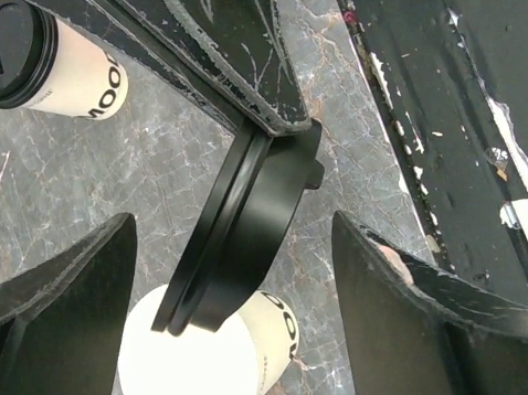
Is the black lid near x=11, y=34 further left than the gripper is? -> Yes
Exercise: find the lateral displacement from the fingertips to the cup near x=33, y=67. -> Left 14.7 cm
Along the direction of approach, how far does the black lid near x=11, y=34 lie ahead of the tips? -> 22.3 cm
